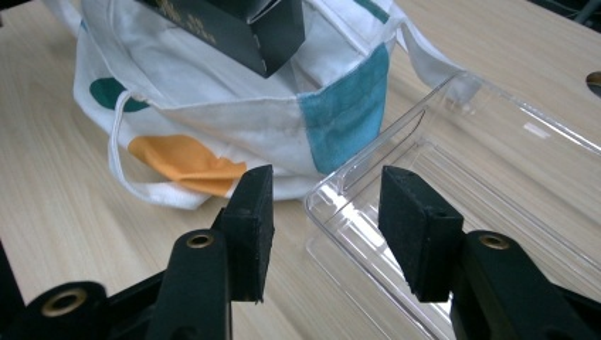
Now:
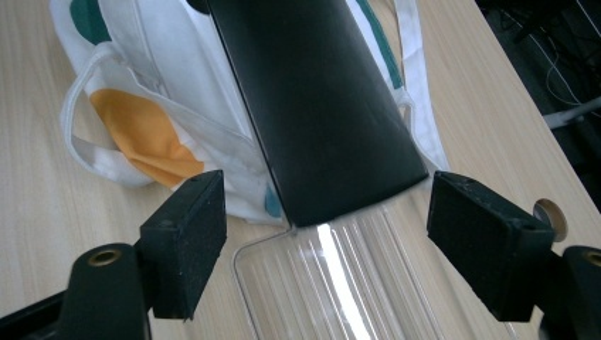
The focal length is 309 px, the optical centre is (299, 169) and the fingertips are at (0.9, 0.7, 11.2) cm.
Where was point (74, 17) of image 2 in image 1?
[94, 97]
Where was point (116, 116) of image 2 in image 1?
[155, 154]
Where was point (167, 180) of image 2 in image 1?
[220, 188]
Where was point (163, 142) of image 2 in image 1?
[203, 162]
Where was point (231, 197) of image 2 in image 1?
[281, 181]
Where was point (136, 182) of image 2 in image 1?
[192, 202]
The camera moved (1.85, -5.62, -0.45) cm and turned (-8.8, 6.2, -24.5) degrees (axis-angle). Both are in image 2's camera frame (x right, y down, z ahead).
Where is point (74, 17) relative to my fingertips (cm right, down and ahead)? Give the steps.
Same point in image 1: (94, 97)
Lens distortion: small
Corrected for the turn = (94, 97) rotated by (8.8, -6.2, 24.5) degrees = (93, -63)
Parallax in y = -63 - 17 = -80 px
Pixels from centre = -63 - 169 = -232 px
Depth = (focal length · move down - pixels from centre · move ahead) / parallax = (309 · (-5.62) - (-232) · (-0.45)) / (-80) = (-1736.58 - 104.4) / (-80) = -1840.98 / (-80) = 23.0 cm
Right of the camera ≈ -17.0 cm
Down from the camera ≈ -11.4 cm
Offset = (right, down, depth) - fingertips = (-17.0, -11.4, 23.0) - (0.9, 0.7, 11.2) = (-17.9, -12.1, 11.8) cm
Between the fingers? no
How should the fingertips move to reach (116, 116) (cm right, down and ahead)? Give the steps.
Same point in image 1: (155, 154)
Lens distortion: small
Corrected for the turn = (155, 154) rotated by (8.8, -6.2, 24.5) degrees = (139, 33)
Parallax in y = 33 - 116 = -83 px
Pixels from centre = 33 - 169 = -136 px
Depth = (focal length · move down - pixels from centre · move ahead) / parallax = (309 · (-5.62) - (-136) · (-0.45)) / (-83) = (-1736.58 - 61.2) / (-83) = -1797.78 / (-83) = 21.7 cm
Right of the camera ≈ -13.0 cm
Down from the camera ≈ -3.7 cm
Offset = (right, down, depth) - fingertips = (-13.0, -3.7, 21.7) - (0.9, 0.7, 11.2) = (-13.9, -4.4, 10.5) cm
Between the fingers? no
